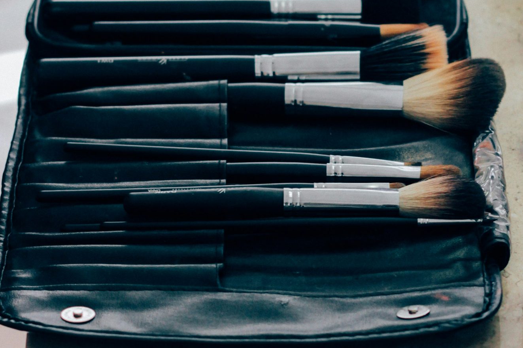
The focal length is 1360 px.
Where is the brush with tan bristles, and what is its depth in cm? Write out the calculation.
Location: (315, 203)
Edge pixels: (123, 206), (482, 199)
Apparent span = √((482 - 123)² + (206 - 199)²) = 359 px
Physical span ≈ 15.7 cm
Depth = focal length × physical span / apparent span = 1360 × 15.7 / 359 = 59.5 cm
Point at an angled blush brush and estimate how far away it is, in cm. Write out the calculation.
Location: (257, 67)
Edge pixels: (36, 73), (446, 55)
Apparent span = √((446 - 36)² + (73 - 55)²) = 410 px
Physical span ≈ 20.7 cm
Depth = focal length × physical span / apparent span = 1360 × 20.7 / 410 = 68.7 cm
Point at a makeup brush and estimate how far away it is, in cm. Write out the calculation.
Location: (282, 223)
Edge pixels: (61, 229), (486, 220)
Apparent span = √((486 - 61)² + (229 - 220)²) = 425 px
Physical span ≈ 18.6 cm
Depth = focal length × physical span / apparent span = 1360 × 18.6 / 425 = 59.5 cm
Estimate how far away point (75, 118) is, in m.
0.663
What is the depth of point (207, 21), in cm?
72.1
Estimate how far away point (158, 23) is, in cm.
72.0
